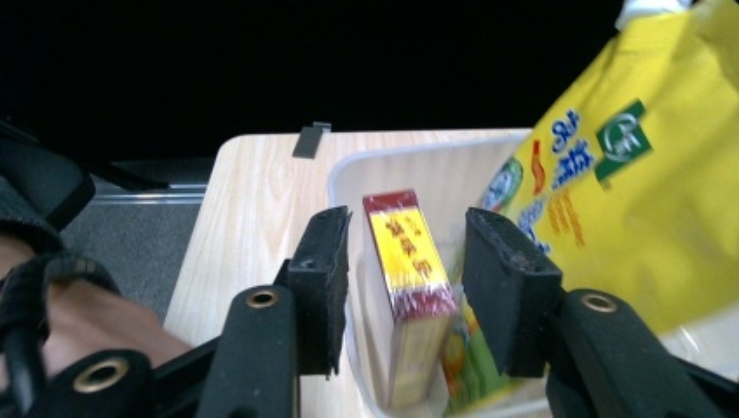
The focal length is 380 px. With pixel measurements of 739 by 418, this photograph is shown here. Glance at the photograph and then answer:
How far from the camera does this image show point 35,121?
916 mm

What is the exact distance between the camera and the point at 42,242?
20.8 cm

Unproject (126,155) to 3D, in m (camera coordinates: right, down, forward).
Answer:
(-0.650, -0.142, 1.009)

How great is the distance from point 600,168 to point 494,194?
83 millimetres

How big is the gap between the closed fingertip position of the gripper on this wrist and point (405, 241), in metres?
0.039

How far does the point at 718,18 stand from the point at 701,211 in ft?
0.206

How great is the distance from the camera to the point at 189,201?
3.709 ft

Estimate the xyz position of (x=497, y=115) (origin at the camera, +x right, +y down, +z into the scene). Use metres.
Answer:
(0.332, -0.241, 0.978)

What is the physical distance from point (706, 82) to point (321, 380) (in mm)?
228

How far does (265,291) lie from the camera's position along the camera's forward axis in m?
0.070

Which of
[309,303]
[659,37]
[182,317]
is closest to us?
[309,303]

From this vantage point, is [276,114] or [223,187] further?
[276,114]

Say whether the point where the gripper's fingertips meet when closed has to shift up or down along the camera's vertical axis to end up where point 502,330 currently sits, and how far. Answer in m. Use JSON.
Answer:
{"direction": "down", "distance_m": 0.018}

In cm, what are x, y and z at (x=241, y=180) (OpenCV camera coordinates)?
(-11.6, -2.6, 34.4)

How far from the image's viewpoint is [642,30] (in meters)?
0.143

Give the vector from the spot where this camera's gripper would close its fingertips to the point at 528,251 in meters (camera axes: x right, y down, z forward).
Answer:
(0.024, 0.002, -0.035)

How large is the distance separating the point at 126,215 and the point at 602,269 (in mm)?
1242

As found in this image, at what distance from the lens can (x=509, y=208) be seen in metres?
0.200

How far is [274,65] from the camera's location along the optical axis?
835 mm

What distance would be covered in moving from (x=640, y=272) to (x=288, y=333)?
4.48 inches

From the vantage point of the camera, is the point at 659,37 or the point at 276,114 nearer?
the point at 659,37

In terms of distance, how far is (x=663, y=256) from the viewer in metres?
0.113

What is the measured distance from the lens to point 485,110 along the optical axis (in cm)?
96.3

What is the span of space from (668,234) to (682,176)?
0.058 feet

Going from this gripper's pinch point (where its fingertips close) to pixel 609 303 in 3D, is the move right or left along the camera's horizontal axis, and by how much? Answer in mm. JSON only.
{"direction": "right", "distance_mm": 33}

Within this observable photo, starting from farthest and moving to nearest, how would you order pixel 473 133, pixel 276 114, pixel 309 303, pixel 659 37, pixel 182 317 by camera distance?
1. pixel 276 114
2. pixel 473 133
3. pixel 182 317
4. pixel 659 37
5. pixel 309 303

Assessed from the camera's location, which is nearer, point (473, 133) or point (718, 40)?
point (718, 40)
